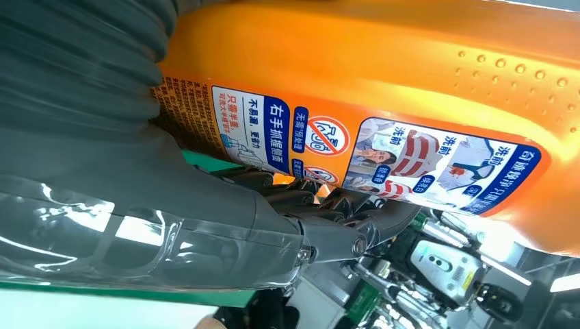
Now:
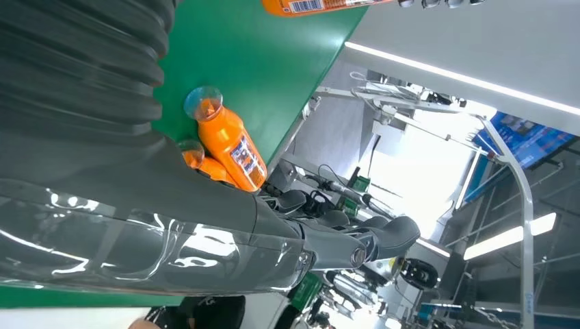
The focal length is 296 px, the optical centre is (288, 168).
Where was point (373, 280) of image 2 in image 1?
[441, 302]
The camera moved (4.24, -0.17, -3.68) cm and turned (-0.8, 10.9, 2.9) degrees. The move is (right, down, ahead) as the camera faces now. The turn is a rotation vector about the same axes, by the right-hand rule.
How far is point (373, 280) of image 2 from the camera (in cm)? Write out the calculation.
Same point in image 1: (441, 302)
Lens distortion: small
Without the rotation = (441, 302) rotated by (0.8, -10.9, -2.9) degrees = (380, 281)
Disparity in x = 380 - 373 = 7 px, too small to triangulate
Estimated depth: about 176.4 cm
